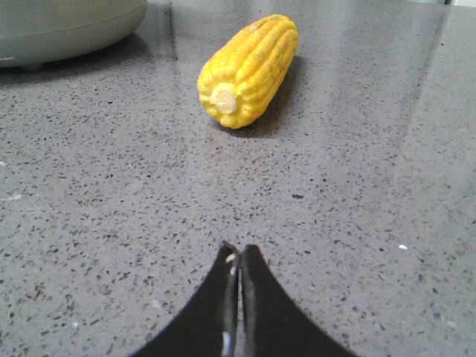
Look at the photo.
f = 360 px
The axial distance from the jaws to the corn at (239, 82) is 13.2 cm.
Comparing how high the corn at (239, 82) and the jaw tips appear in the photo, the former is higher.
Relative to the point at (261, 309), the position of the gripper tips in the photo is higher.
